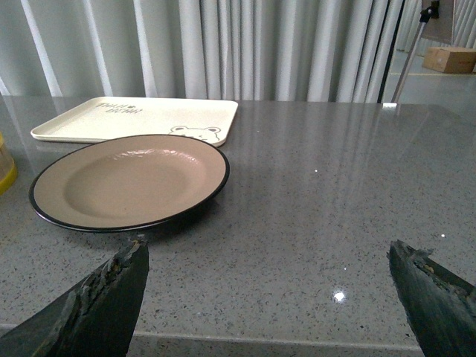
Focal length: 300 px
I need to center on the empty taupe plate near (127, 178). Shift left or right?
left

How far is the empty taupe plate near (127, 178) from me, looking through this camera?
approx. 39.8 cm

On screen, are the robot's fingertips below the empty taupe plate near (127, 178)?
yes

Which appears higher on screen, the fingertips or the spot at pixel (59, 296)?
the fingertips

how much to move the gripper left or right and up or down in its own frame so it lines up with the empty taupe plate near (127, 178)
15.8 cm to the left and 12.6 cm down

